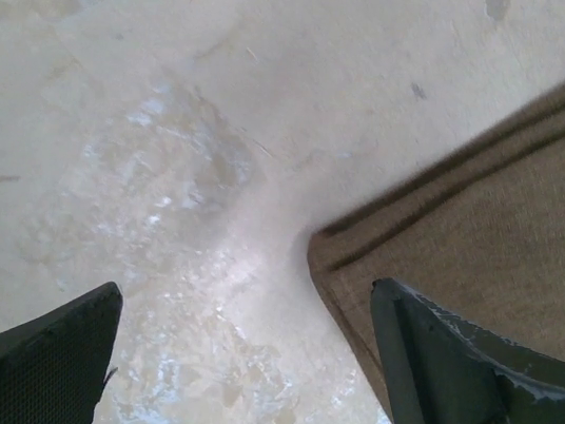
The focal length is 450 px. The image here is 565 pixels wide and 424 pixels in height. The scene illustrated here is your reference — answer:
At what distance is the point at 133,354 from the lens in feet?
0.898

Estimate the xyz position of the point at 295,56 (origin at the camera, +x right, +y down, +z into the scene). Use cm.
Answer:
(0.7, -8.4, 24.5)

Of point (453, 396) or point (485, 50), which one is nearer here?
point (453, 396)

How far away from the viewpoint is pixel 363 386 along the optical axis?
274 millimetres

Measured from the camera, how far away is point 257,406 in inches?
10.93

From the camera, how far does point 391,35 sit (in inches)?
9.53

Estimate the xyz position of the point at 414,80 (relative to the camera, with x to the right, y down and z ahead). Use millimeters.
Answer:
(71, -71, 246)

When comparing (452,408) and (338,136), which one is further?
(338,136)

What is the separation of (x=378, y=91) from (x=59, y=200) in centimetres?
19.1

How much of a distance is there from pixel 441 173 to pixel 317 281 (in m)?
0.092

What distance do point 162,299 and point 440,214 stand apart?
6.56 inches

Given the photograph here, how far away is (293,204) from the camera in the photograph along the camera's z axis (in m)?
0.257

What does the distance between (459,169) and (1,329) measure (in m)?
0.285

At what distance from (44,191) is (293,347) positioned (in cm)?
17.2

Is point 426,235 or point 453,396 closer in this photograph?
point 453,396

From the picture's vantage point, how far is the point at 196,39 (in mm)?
244

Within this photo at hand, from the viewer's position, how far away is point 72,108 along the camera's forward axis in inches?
9.88

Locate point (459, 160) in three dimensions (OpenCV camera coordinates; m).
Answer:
(0.098, -0.029, 0.254)

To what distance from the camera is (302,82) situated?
0.247m

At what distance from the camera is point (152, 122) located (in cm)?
25.2

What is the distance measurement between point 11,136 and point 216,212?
0.409 ft
